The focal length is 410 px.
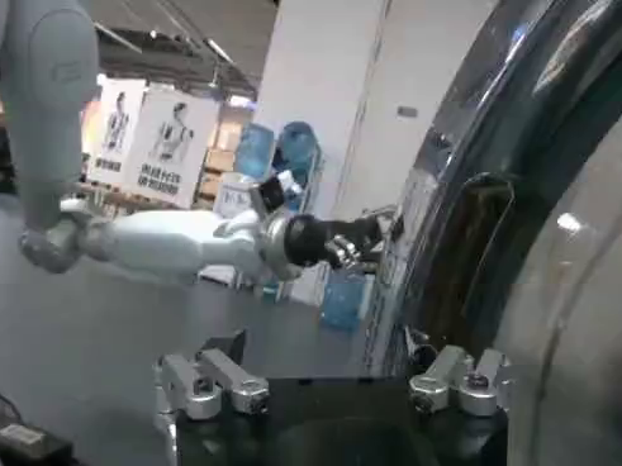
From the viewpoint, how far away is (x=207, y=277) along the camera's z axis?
10.642 feet

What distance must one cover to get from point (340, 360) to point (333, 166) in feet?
5.213

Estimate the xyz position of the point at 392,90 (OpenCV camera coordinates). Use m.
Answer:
(0.593, -1.041, 3.039)

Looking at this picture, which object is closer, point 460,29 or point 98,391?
point 98,391

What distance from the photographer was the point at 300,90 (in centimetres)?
324.5

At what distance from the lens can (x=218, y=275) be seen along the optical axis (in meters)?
3.199

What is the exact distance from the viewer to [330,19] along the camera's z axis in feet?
10.405

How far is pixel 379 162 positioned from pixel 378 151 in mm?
85

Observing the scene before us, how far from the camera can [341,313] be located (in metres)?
2.690

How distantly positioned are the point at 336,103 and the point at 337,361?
6.512 feet

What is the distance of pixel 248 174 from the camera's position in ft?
10.444

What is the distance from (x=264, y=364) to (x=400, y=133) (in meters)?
1.995

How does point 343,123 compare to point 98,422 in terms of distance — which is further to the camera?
point 343,123

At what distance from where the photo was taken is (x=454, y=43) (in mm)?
2918

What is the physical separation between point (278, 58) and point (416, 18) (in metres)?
1.081

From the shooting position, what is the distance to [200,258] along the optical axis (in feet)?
2.232

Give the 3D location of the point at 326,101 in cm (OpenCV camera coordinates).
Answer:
(11.6, -100.2, 318.2)

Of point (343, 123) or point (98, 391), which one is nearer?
point (98, 391)

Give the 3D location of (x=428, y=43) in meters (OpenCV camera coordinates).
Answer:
(0.843, -1.353, 2.967)

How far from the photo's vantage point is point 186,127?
10.571 ft

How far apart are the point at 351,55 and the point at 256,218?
2821mm
